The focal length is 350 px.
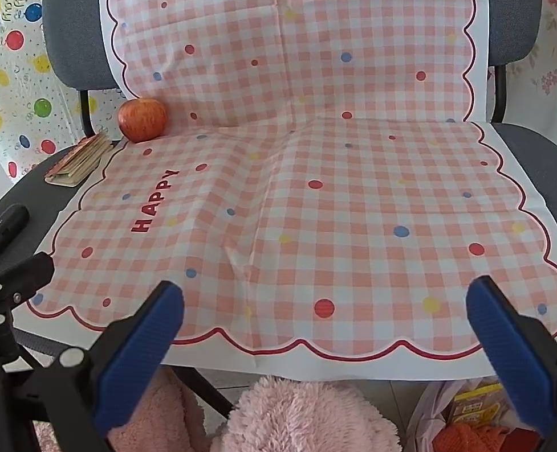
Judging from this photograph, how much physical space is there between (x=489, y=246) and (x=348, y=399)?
18.4 cm

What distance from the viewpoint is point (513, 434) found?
0.36 m

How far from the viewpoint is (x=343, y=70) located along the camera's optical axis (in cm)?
45.5

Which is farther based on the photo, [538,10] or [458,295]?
[538,10]

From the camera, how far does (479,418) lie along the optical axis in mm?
397

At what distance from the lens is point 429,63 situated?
43.3 centimetres

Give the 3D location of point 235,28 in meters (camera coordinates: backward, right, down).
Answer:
(-0.415, -0.064, -0.262)

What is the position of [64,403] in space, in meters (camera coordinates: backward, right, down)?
(-0.058, -0.047, 0.039)

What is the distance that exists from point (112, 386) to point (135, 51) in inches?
20.65

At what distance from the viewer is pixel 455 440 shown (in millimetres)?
372

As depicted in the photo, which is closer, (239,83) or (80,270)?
(80,270)

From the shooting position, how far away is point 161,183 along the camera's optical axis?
0.41m

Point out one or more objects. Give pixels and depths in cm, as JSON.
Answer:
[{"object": "yellow packet", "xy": [476, 402], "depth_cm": 38.6}, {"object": "pale pink trash bag", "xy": [425, 422], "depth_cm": 33.8}]

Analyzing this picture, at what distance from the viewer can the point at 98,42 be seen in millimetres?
458

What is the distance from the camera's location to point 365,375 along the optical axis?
0.25 m

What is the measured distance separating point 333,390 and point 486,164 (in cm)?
31.3

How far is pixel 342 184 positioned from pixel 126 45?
0.40 meters

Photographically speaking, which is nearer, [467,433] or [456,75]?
[467,433]
